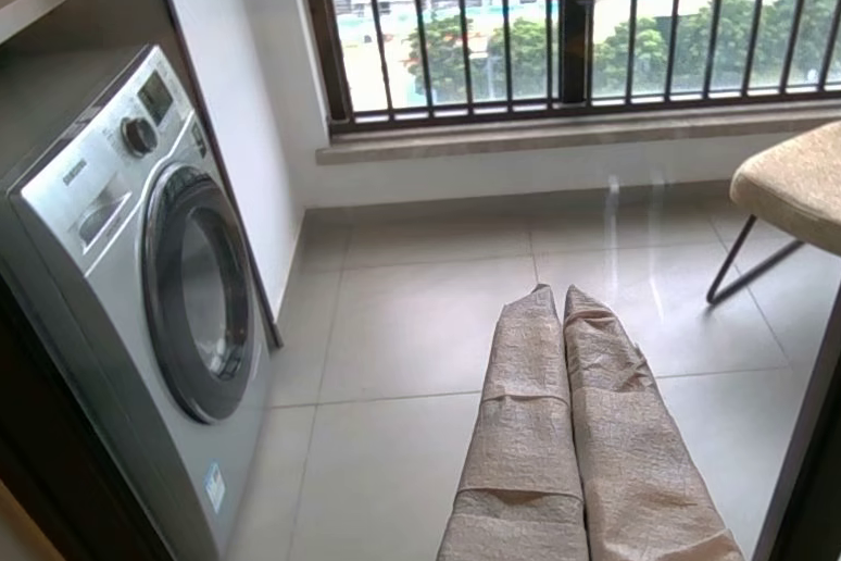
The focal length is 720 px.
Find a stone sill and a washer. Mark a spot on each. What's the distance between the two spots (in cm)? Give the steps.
Stone sill: at (785, 117), depth ≈ 204.8 cm
Washer: at (65, 145), depth ≈ 95.0 cm
Difference in the image plane ≈ 146.3 cm
Depth difference = 204.8 − 95.0 = 109.8 cm
Distance = √(difference in the image plane² + depth difference²) = √(146.3² + 109.8²) = 182.9 cm
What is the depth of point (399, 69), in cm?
206.3
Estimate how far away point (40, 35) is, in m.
1.259
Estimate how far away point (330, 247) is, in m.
2.100
